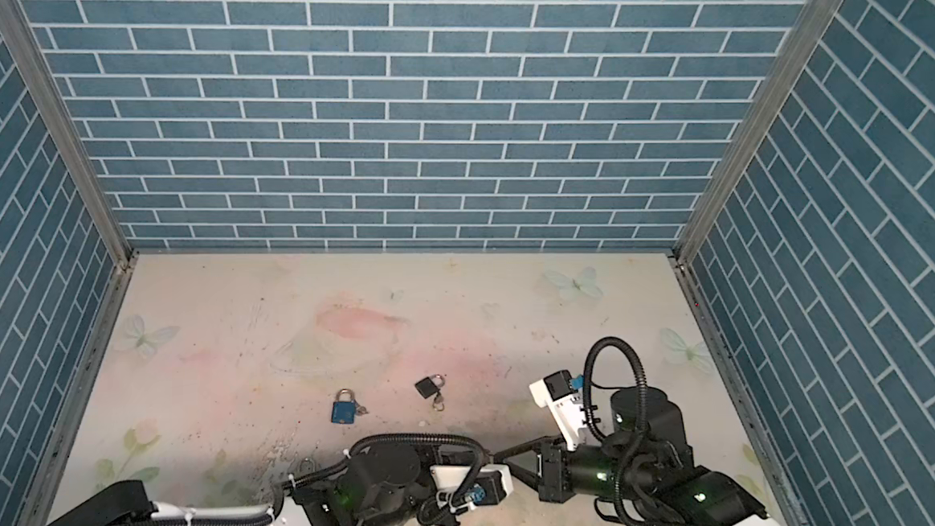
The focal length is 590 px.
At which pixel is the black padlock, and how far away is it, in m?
(427, 387), 1.026 m
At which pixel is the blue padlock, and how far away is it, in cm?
(343, 409), 99.3 cm
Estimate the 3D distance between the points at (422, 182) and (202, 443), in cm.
61.5
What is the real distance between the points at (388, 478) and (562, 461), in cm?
21.0
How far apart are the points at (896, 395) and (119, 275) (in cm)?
133.3
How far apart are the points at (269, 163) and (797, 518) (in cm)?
107.3
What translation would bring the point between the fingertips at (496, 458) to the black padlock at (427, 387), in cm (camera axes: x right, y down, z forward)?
-6.7, -5.4, 26.9
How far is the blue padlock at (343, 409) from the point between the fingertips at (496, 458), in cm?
31.7
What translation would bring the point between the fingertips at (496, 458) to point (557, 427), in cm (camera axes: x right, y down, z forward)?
6.0, -5.3, -6.3
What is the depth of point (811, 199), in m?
0.92
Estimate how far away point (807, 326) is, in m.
0.92
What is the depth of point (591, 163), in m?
1.11
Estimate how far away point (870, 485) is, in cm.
80.4
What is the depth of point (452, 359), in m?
1.08
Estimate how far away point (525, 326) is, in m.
1.12
